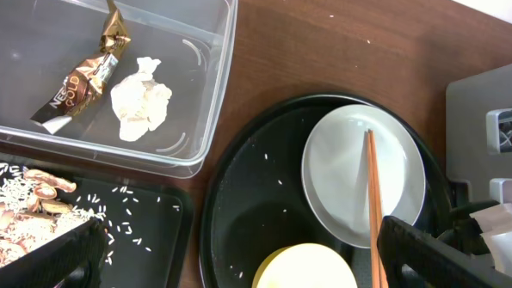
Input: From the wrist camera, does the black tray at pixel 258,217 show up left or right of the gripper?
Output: Right
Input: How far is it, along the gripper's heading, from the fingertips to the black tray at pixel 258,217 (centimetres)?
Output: 18.9 centimetres
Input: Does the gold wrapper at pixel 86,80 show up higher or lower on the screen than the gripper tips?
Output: Higher
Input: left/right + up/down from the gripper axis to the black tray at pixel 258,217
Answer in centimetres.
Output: Right: 1.7 centimetres, then down: 16.9 centimetres
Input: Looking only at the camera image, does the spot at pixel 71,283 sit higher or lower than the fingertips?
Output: Lower
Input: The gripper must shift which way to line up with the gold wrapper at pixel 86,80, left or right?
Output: Left
